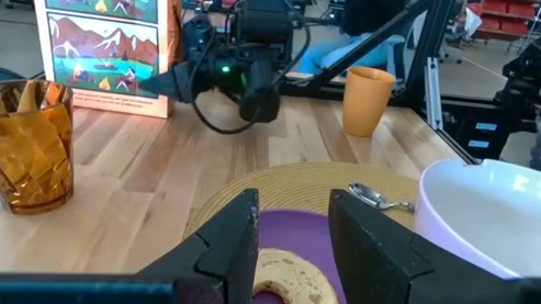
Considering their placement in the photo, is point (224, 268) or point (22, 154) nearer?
point (224, 268)

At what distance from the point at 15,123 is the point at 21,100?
0.070 metres

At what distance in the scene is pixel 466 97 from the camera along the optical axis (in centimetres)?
82.1

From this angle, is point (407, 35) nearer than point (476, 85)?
Yes

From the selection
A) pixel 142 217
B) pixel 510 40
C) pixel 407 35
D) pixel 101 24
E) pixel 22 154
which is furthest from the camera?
pixel 510 40

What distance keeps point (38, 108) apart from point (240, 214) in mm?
361

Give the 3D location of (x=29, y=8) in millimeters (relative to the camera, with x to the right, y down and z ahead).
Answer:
(-3586, -2134, 5132)

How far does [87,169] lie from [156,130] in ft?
0.441

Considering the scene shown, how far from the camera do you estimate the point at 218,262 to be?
6.3 cm

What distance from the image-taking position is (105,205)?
37.3 cm

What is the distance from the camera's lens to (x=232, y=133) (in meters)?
0.555

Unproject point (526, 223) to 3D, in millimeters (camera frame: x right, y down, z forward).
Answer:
(249, 69, 347)

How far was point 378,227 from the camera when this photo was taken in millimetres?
78

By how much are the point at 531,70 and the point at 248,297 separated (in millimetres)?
889

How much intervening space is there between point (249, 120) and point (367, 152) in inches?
7.51

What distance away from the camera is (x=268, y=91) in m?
0.491

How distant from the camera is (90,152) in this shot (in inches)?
18.21

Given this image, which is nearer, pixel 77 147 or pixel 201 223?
pixel 201 223

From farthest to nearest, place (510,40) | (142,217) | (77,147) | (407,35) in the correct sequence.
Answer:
(510,40)
(407,35)
(77,147)
(142,217)

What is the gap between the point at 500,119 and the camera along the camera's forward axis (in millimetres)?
783

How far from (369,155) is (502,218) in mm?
217

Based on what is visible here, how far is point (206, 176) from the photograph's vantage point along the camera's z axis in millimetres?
445

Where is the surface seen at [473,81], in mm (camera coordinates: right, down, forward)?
(2036, -706, 3551)
